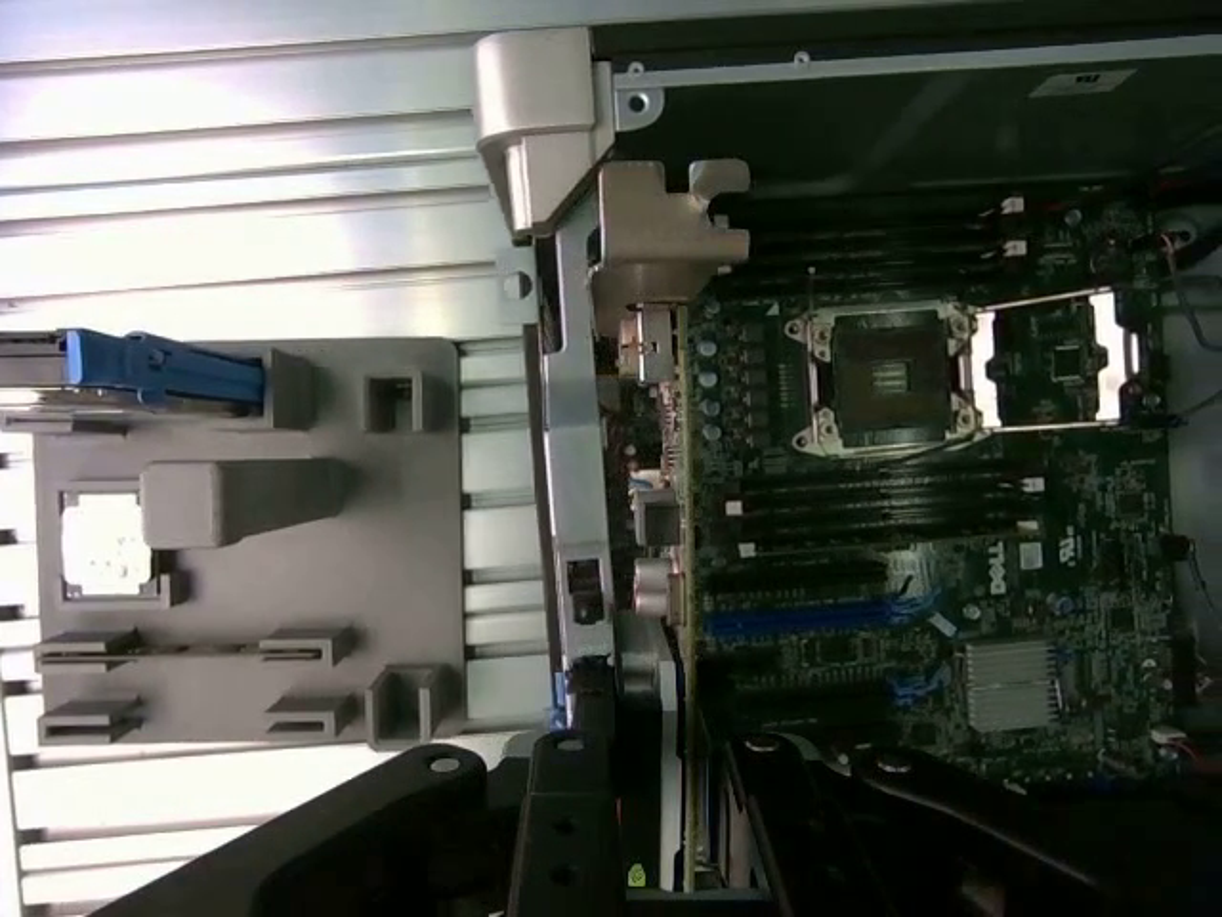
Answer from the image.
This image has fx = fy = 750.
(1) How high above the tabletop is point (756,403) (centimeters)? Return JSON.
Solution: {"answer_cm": 1.7}
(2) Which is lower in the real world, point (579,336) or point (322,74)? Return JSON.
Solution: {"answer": "point (322,74)"}
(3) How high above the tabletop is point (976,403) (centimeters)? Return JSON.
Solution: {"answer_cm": 1.7}
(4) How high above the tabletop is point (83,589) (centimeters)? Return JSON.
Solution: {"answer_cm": 2.3}
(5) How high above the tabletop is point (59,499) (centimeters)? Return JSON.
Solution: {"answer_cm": 2.3}
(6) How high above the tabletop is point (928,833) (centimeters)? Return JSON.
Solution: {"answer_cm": 29.4}
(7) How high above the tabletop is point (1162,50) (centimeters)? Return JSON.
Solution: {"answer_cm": 15.5}
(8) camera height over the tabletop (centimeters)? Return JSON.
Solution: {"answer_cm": 38.8}
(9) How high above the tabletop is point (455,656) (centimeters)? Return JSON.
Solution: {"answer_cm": 0.0}
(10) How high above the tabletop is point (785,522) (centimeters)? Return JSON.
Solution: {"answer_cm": 1.6}
